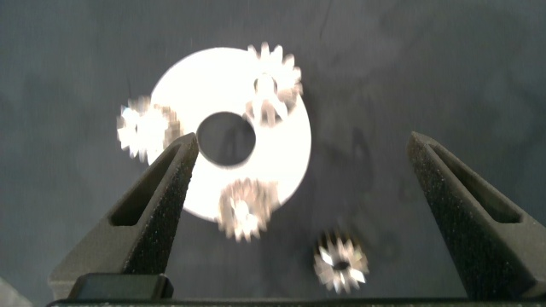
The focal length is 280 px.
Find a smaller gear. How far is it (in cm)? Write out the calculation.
Location: (339, 257)
Edges: (315, 262), (367, 265)
Apparent size = √((367 − 315)² + (265 − 262)²) = 52 px
True size ≈ 4.2 cm
Distance = focal length × true size ÷ apparent size = 280 × 4.2 ÷ 52 = 22.6 cm
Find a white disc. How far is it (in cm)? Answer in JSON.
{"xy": [206, 86], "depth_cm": 21.9}
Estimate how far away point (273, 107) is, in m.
0.21
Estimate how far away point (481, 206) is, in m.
0.09
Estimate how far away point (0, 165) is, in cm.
24.9
